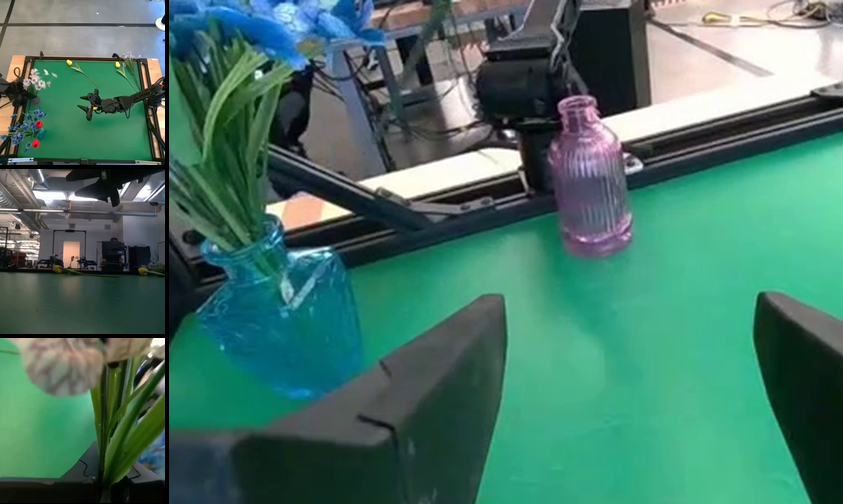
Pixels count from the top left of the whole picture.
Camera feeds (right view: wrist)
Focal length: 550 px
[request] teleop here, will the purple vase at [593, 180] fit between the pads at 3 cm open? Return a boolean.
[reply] false
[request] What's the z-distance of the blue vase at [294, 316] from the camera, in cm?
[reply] roughly 33.1 cm
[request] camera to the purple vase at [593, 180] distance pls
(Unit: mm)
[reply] roughly 425 mm
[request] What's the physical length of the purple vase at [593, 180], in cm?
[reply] roughly 13.2 cm
